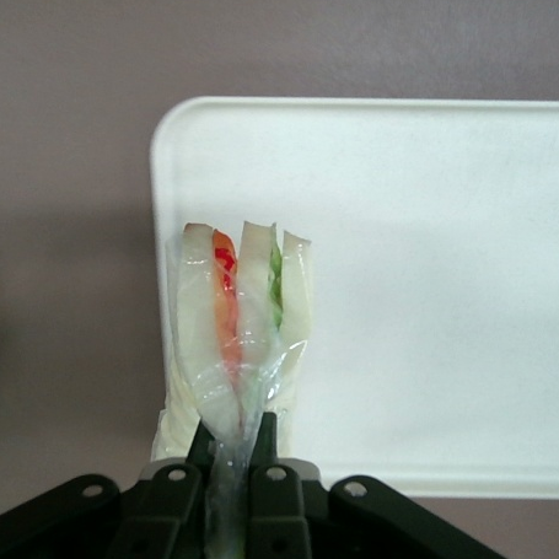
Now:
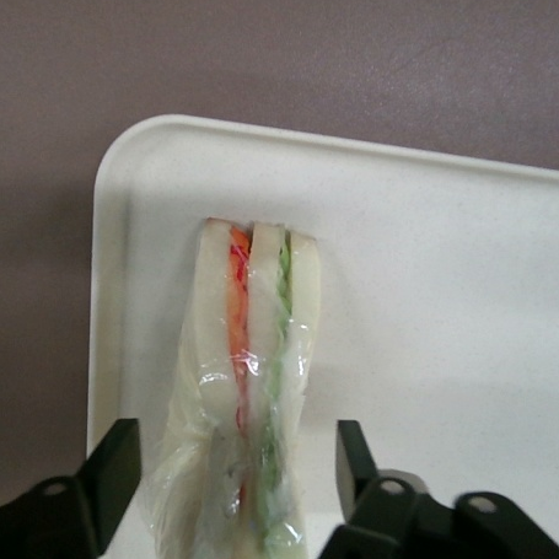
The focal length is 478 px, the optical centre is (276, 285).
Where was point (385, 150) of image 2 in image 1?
[352, 102]
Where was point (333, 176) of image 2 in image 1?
[318, 127]
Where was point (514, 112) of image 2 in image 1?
[442, 62]
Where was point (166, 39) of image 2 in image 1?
[187, 44]
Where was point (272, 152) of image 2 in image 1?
[271, 115]
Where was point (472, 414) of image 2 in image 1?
[444, 293]
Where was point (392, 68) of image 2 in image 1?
[350, 42]
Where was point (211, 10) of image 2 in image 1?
[216, 19]
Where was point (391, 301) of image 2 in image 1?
[372, 214]
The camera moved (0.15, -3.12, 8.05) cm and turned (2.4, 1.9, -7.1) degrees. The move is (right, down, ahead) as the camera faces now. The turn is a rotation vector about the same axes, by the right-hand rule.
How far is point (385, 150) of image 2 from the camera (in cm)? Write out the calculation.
Match in image 1: (352, 102)
Lens distortion: small
Without the rotation = (352, 102) rotated by (-2.4, -1.9, 7.1) degrees = (355, 135)
Parallax in x = 355 - 385 = -30 px
Pixels from centre = 355 - 276 = 79 px
Depth = (focal length * move right - pixels from centre * move ahead) / parallax = (478 * 0.15 - 79 * 8.05) / (-30) = (71.7 - 635.95) / (-30) = -564.25 / (-30) = 18.8 cm
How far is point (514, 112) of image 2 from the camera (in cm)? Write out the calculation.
Match in image 1: (442, 62)
Lens distortion: small
Without the rotation = (442, 62) rotated by (-2.4, -1.9, 7.1) degrees = (446, 109)
Parallax in x = 446 - 514 = -68 px
Pixels from centre = 446 - 276 = 170 px
Depth = (focal length * move right - pixels from centre * move ahead) / parallax = (478 * 0.15 - 170 * 8.05) / (-68) = (71.7 - 1368.5) / (-68) = -1296.8 / (-68) = 19.1 cm
